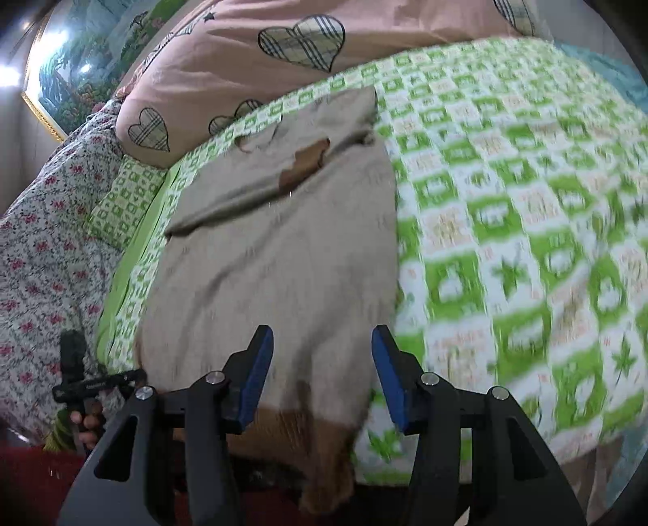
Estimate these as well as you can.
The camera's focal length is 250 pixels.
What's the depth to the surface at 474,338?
5 inches
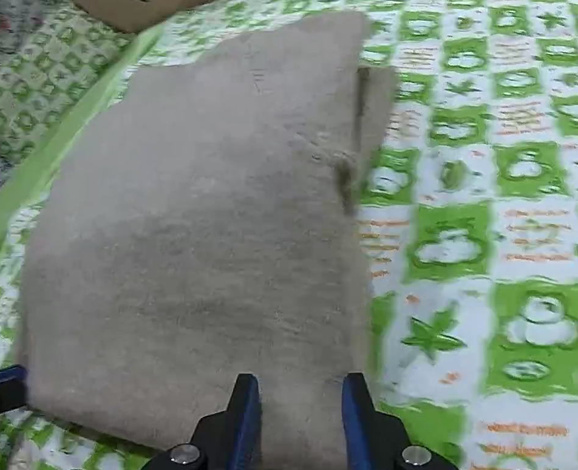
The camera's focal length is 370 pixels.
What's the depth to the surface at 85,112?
20 inches
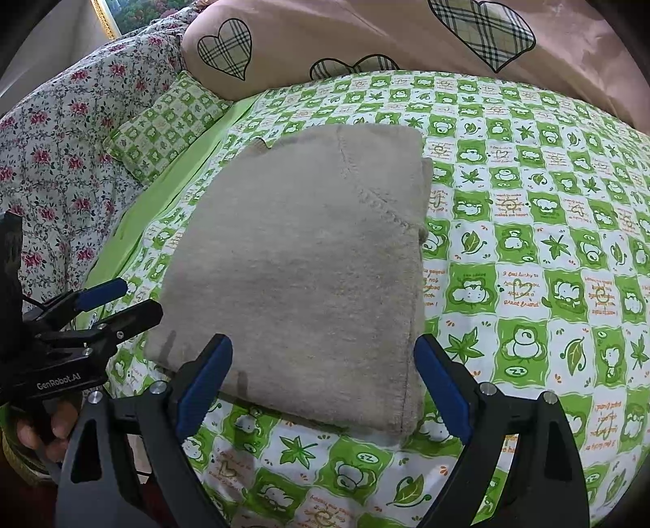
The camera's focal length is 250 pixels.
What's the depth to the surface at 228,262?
7 inches
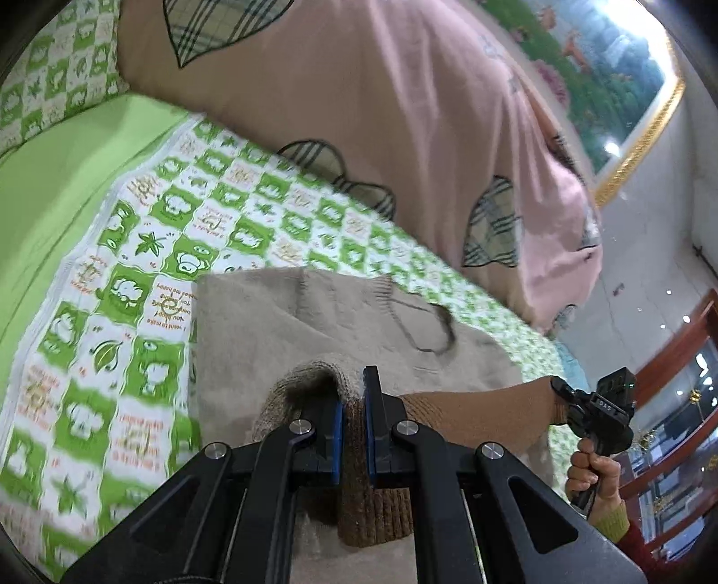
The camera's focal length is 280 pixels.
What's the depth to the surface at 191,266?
8 inches
